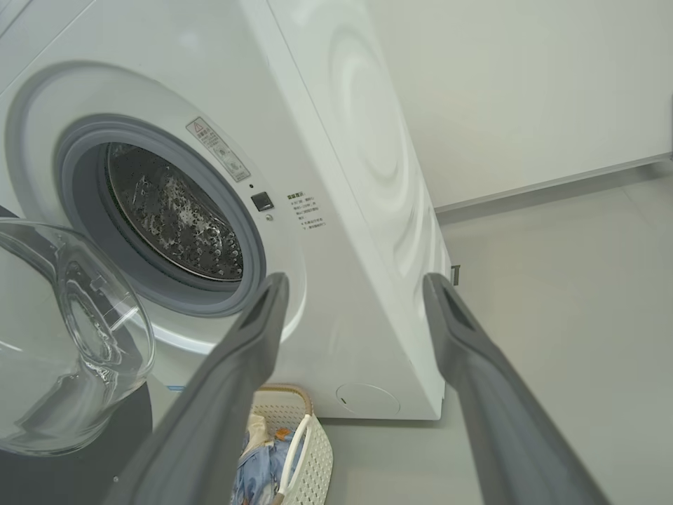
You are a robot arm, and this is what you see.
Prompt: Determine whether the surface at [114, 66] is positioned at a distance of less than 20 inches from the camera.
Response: Yes.

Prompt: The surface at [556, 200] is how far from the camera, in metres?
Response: 0.970

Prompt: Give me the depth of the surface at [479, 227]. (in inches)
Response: 39.9

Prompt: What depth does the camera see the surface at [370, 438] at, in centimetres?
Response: 59.4

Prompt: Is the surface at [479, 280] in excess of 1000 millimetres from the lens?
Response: No.

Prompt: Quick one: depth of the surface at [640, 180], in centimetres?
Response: 88.8

